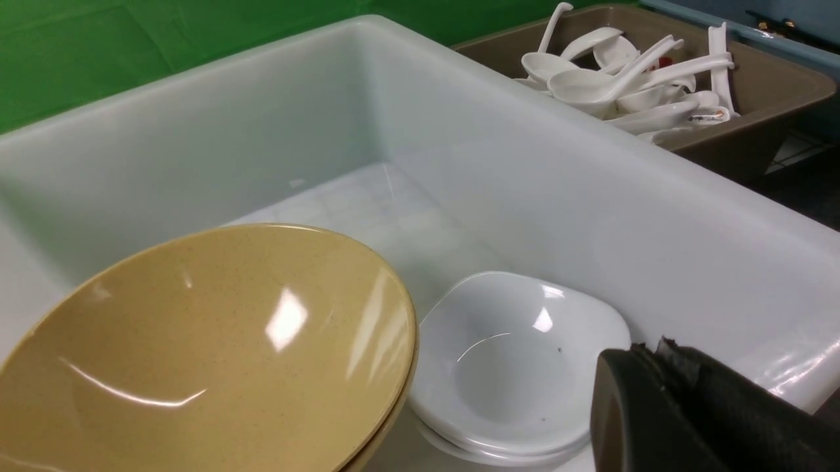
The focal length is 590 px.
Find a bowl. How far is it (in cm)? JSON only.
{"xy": [217, 361], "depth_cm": 40.2}
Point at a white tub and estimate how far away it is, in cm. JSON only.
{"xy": [342, 130], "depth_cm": 61.7}
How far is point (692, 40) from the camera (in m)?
0.583
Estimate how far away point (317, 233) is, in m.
0.411
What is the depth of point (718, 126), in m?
0.447
